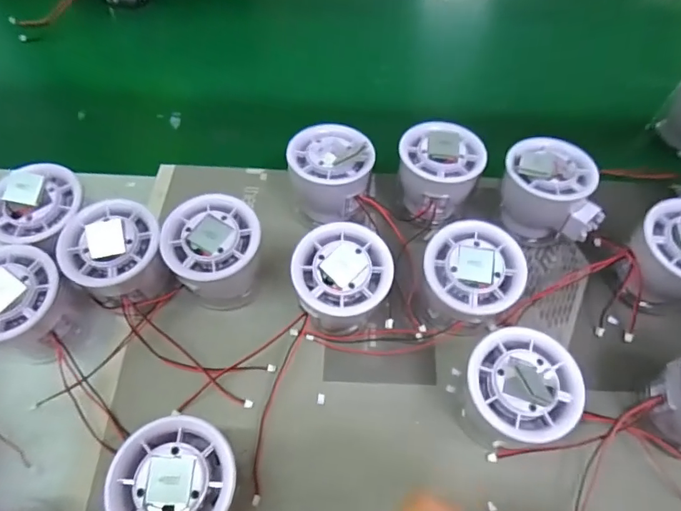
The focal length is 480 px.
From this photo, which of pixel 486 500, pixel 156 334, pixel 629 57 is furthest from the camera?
pixel 629 57

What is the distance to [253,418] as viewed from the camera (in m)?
0.286

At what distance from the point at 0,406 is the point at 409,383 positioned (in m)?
0.247

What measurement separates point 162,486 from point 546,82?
0.881m

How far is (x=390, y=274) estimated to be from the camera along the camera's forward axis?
0.274m

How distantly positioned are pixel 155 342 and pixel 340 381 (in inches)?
4.62

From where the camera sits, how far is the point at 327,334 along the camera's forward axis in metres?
0.308

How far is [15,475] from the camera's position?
0.269m

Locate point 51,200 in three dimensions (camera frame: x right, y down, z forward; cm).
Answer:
(-17.7, -3.4, 29.3)

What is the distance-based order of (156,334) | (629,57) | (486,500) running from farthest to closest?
(629,57), (156,334), (486,500)

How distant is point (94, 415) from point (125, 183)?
0.179 metres

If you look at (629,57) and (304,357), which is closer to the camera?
(304,357)

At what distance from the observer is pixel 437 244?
0.283 meters

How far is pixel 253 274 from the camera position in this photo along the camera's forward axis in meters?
0.331

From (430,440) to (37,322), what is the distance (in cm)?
23.3

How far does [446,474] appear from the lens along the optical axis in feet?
0.896

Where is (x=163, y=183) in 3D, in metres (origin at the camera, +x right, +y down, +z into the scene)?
(-0.136, -0.056, 0.367)

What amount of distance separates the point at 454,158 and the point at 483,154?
2.2cm

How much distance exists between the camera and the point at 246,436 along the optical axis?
11.08 inches

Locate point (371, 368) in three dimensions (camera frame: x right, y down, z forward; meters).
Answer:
(0.020, 0.072, 0.302)

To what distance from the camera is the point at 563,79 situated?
85.3 centimetres

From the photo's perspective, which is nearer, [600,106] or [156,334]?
[156,334]

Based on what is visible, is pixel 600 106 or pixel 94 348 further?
pixel 600 106
